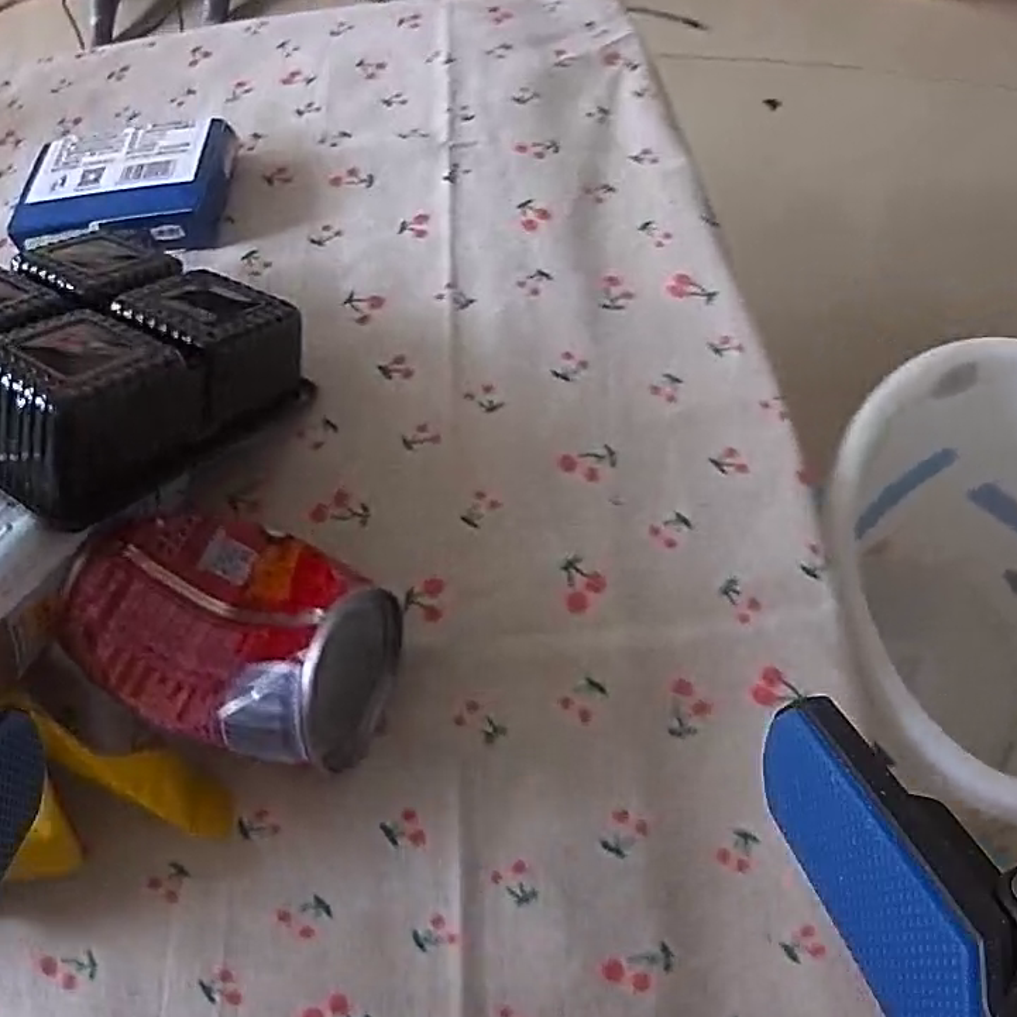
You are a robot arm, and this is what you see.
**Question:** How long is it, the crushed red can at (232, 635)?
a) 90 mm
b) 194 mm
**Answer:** a)

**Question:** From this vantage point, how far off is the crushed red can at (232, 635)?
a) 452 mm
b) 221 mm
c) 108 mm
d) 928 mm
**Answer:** b)

